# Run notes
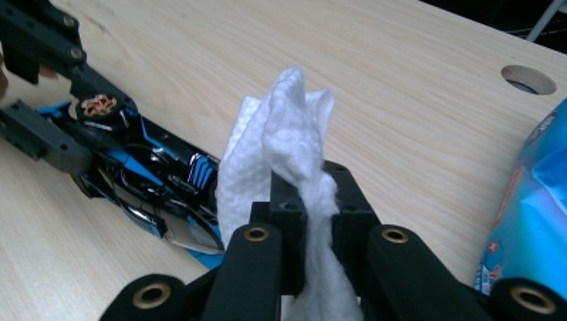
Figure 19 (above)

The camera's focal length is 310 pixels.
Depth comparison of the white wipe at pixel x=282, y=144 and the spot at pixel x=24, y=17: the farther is the spot at pixel x=24, y=17.
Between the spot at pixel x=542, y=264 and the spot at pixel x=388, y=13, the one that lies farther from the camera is the spot at pixel x=388, y=13.
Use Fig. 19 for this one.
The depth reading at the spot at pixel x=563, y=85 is 0.305 m.
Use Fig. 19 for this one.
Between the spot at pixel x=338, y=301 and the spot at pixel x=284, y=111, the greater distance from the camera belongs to the spot at pixel x=284, y=111.
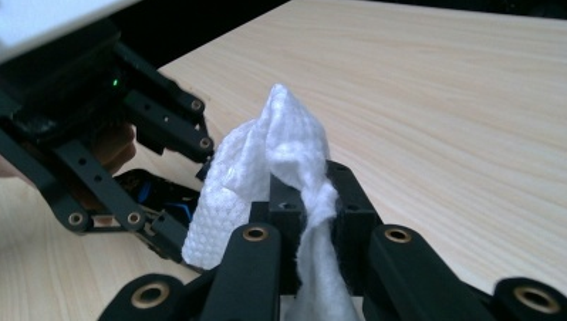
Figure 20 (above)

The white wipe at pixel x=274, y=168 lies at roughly 0.086 m from the camera.
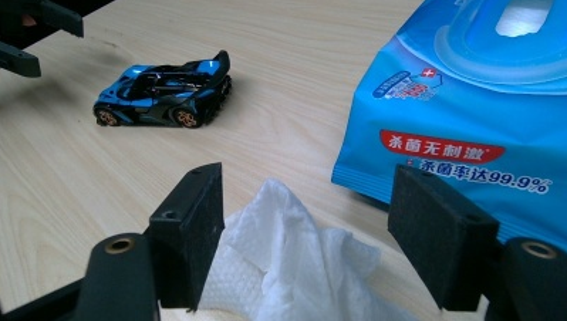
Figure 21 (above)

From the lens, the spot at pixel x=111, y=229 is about 0.210 m away.
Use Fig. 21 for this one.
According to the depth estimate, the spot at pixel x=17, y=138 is 0.317 m from the camera.
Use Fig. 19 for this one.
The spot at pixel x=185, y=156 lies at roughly 0.146 m from the camera.
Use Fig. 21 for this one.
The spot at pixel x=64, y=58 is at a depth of 0.435 m.
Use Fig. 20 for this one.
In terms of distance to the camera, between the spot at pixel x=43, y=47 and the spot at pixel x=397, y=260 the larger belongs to the spot at pixel x=43, y=47.
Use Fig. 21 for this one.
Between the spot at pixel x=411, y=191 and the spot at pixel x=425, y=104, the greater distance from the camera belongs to the spot at pixel x=425, y=104.
